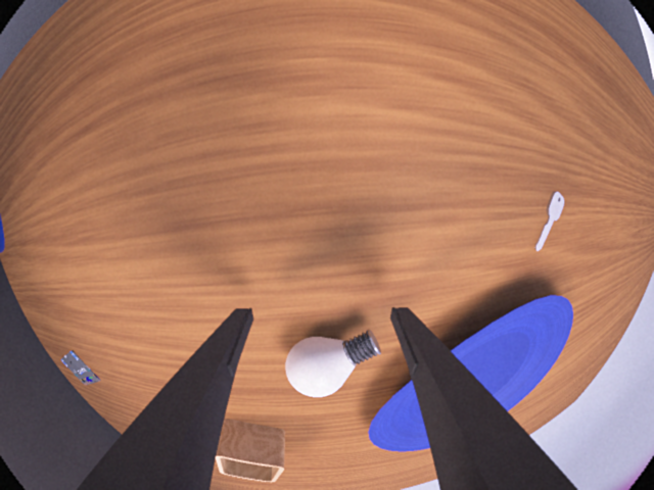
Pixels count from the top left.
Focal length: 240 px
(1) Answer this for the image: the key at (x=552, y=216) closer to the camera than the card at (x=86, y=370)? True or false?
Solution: True
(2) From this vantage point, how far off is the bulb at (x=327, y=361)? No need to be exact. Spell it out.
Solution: Twelve centimetres
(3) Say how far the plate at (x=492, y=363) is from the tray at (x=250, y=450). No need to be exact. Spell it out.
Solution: Twenty-five centimetres
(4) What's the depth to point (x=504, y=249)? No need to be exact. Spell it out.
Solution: Thirteen centimetres
